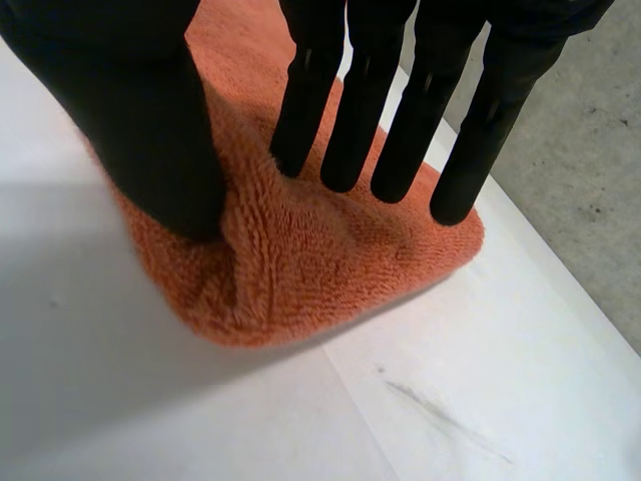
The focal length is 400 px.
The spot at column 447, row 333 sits 20.7 cm from the camera.
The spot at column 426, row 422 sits 15.8 cm from the camera.
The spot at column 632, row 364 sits 45.6 cm from the camera.
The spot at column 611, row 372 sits 37.1 cm from the camera.
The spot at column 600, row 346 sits 40.4 cm from the camera.
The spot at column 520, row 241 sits 45.1 cm from the camera.
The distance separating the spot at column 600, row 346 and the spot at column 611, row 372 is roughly 3.9 cm.
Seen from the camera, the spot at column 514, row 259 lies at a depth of 38.3 cm.
